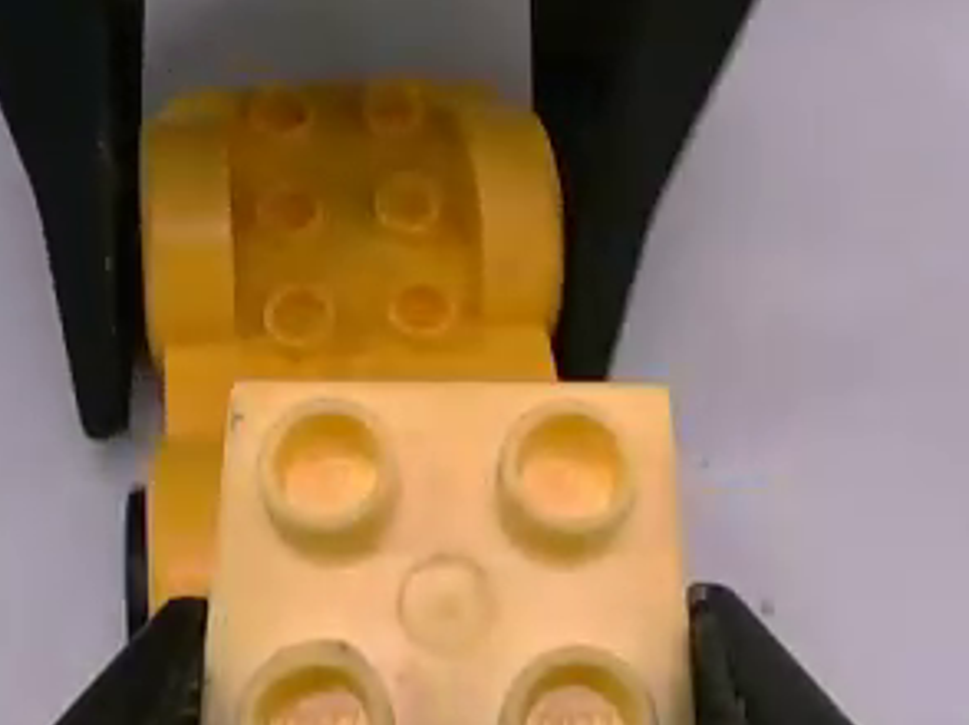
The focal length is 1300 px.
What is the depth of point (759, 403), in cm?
19.7
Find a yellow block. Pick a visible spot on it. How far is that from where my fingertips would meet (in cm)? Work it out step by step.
Where the fingertips would meet: pixel (445, 666), depth ≈ 9.5 cm
Yellow block: pixel (334, 229), depth ≈ 16.6 cm
Forward = object depth - fingertip depth = 16.6 - 9.5 = 7.1 cm
Right of the fingertips ≈ -1.4 cm
Down from the fingertips ≈ -3.0 cm
Straight-line distance = √(forward² + right² + down²) = √(7.1² + (-1.4)² + (-3.0)²) = 7.8 cm
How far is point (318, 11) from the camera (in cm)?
23.1
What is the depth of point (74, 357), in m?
0.17
